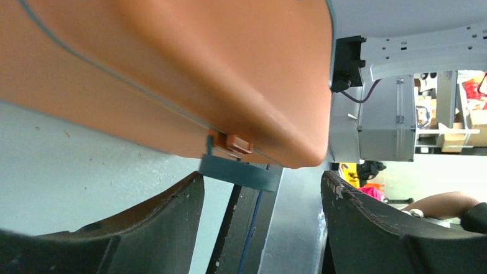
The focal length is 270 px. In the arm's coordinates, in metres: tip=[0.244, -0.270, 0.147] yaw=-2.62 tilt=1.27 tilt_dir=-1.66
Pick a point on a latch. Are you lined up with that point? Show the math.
Latch: at (239, 144)
Going straight down, the gripper lands at: (262, 176)
Gap right in the image ~ -0.011 m
Gap up in the image ~ 0.018 m
Image right, in the arm's axes = (cos(yaw), sin(yaw)) = (cos(-2.62), sin(-2.62)) = (-0.867, -0.498)
Image up, in the arm's axes = (-sin(yaw), cos(yaw)) = (0.498, -0.867)
Move = gap right * image right + gap up * image up = -0.011 * (-0.867, -0.498) + 0.018 * (0.498, -0.867) = (0.019, -0.010) m
Goal = tip + move = (0.244, -0.270) + (0.019, -0.010) = (0.263, -0.280) m
Length of the move = sqrt(0.019**2 + (-0.010)**2) = 0.021 m
Lined up (within 0.02 m)? 0.021 >= 0.02, so no
